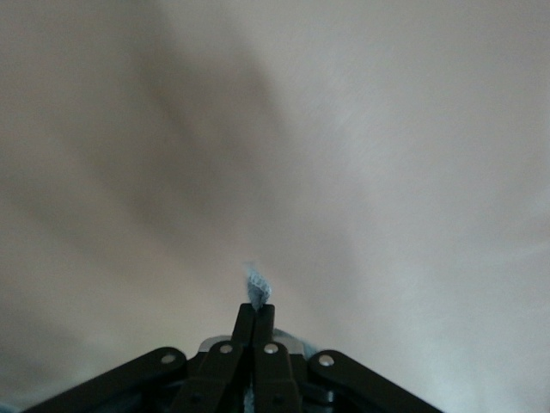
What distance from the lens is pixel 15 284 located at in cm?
44.9

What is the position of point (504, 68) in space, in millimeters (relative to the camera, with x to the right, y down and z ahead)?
(229, -143, 333)

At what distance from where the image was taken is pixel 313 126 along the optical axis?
353mm

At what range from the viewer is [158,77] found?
0.308 m

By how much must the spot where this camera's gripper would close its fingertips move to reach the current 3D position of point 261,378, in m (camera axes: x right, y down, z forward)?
(0.006, -0.012, -0.065)

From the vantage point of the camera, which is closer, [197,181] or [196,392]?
[196,392]

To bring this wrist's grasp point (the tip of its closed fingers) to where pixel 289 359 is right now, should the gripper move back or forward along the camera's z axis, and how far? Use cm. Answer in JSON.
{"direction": "back", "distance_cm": 4.9}

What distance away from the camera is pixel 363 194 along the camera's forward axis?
1.359 ft

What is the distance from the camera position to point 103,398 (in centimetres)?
9.3

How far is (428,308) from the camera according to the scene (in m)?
0.577

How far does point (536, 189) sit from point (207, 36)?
0.445 meters

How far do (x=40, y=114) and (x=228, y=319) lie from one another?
1.251 feet

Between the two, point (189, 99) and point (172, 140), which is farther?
point (172, 140)

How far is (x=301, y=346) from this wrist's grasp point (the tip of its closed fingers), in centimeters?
4.0

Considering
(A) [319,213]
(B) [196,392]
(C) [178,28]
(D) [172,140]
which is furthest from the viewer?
(A) [319,213]

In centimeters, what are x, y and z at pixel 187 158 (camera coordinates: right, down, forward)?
(-9.8, -5.6, 36.3)

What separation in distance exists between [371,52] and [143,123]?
0.233 meters

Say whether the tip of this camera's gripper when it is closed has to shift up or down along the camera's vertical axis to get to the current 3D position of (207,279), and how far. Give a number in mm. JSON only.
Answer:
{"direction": "down", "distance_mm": 38}

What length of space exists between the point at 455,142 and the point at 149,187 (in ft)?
1.162

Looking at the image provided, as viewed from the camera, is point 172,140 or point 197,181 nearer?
point 172,140

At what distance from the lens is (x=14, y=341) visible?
52.4 centimetres

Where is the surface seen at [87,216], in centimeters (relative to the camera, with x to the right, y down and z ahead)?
(-22.8, 0.7, 39.7)

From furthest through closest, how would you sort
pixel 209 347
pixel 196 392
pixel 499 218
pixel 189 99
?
1. pixel 499 218
2. pixel 189 99
3. pixel 209 347
4. pixel 196 392

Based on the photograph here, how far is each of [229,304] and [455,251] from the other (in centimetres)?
35.2

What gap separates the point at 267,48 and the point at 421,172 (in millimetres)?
232

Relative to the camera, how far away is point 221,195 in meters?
0.396

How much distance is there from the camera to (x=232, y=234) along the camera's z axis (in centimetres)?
43.5
